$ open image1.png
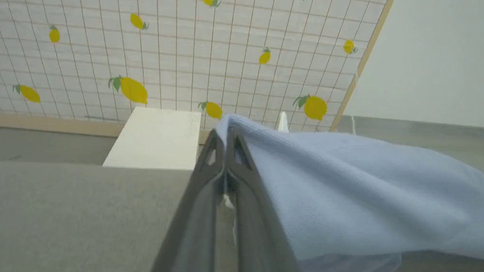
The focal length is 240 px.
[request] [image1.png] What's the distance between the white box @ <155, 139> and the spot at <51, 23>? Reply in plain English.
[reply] distance from the white box @ <155, 139> to the spot at <51, 23> is roughly 39.0 centimeters
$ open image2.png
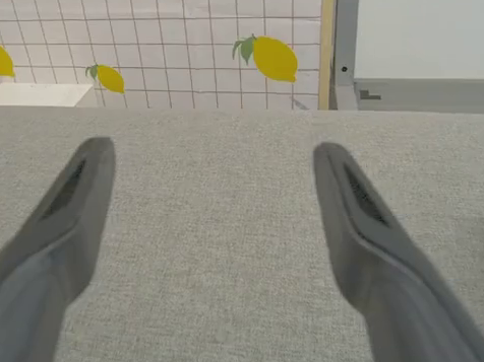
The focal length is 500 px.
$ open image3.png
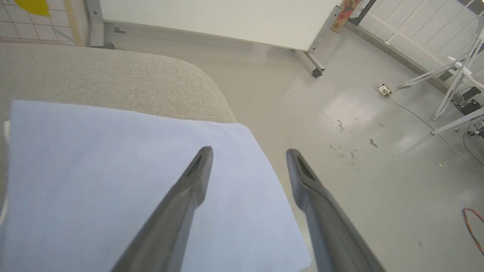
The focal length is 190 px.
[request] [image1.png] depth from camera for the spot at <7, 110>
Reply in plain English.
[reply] The z-distance from the camera to the spot at <7, 110> is 65.5 centimeters.
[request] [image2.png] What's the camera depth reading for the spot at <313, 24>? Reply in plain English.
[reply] The distance from the camera to the spot at <313, 24> is 78.5 centimeters.
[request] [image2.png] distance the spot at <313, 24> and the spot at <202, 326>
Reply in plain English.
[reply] The straight-line distance between the spot at <313, 24> and the spot at <202, 326> is 63.7 centimeters.
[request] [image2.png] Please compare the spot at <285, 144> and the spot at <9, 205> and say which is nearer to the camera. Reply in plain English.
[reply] Weighing the spot at <285, 144> against the spot at <9, 205> for camera distance, the nearer is the spot at <9, 205>.
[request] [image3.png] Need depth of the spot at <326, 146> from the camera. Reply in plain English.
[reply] Looking through the camera, the spot at <326, 146> is about 77.5 centimeters away.
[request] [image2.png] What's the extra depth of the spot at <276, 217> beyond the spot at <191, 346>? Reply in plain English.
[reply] Compared with the spot at <191, 346>, the spot at <276, 217> is farther from the lens by 6.6 centimeters.
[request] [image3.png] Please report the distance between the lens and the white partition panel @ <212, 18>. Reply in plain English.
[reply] The white partition panel @ <212, 18> lies at roughly 78.8 centimeters from the camera.
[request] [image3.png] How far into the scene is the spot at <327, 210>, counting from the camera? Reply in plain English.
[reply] By my estimate, the spot at <327, 210> is 6.8 centimeters from the camera.
